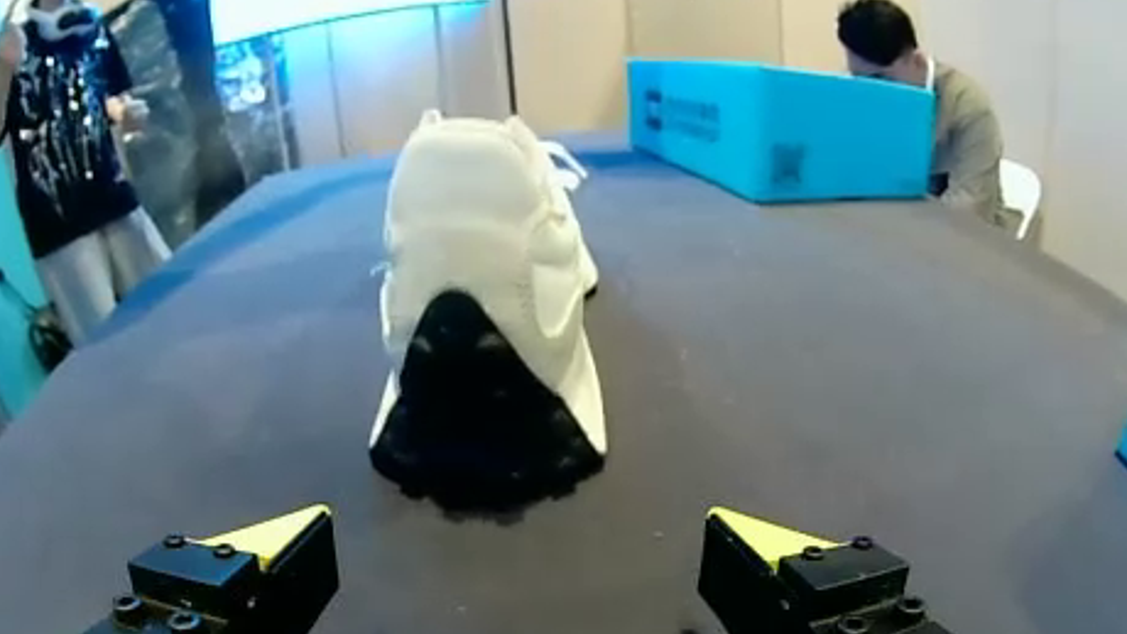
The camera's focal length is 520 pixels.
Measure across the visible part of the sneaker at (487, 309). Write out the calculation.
Physical span ≈ 6.8 cm
Endpoints: (380, 309), (584, 309)
Span in the image = 584 - 380 = 204 px
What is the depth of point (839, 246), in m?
0.366
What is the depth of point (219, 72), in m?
1.787
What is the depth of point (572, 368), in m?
0.185
